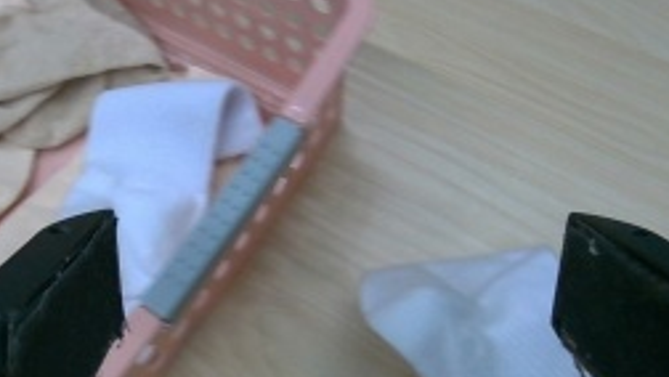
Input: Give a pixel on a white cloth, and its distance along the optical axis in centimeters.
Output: (505, 373), 21.3 cm
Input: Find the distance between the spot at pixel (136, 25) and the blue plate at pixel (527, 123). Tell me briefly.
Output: This image doesn't seem to have a blue plate in it.
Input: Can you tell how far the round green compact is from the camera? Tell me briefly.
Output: I don't see any round green compact in this image.
